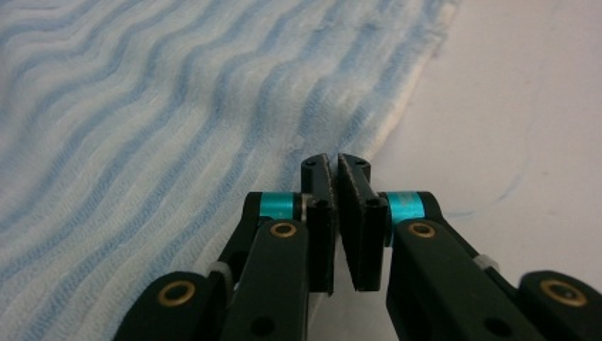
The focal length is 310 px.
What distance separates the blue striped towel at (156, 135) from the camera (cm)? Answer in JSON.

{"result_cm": 11.1}

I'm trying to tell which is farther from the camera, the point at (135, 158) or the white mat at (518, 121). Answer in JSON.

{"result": "white mat at (518, 121)"}

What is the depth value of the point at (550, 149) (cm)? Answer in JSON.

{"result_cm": 12.1}

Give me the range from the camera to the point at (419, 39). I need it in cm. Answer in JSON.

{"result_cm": 14.4}

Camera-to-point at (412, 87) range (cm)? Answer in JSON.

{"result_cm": 13.2}

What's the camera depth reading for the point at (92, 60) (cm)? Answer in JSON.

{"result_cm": 13.0}

